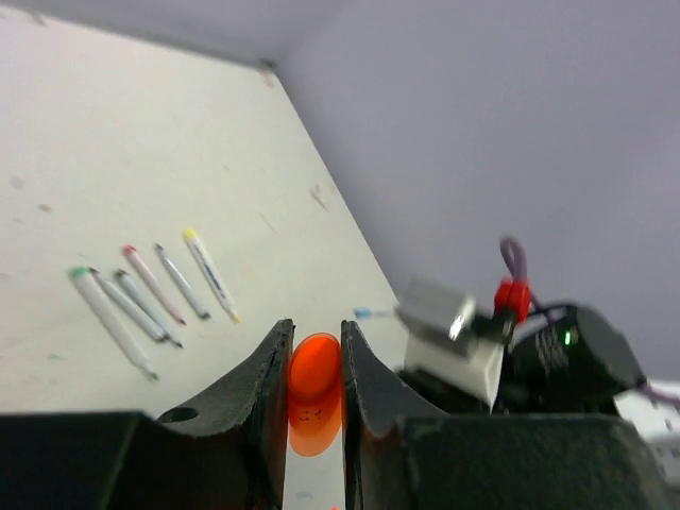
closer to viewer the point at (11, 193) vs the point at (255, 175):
point at (11, 193)
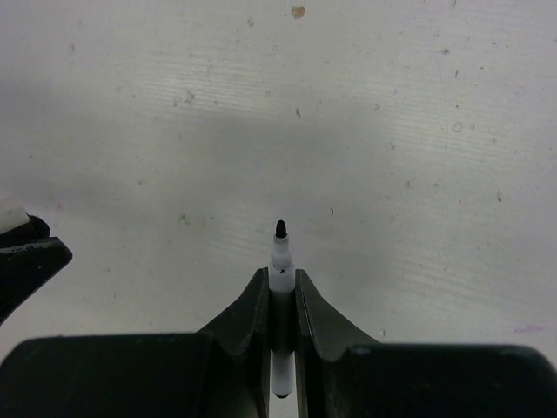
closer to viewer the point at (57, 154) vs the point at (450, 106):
point at (450, 106)
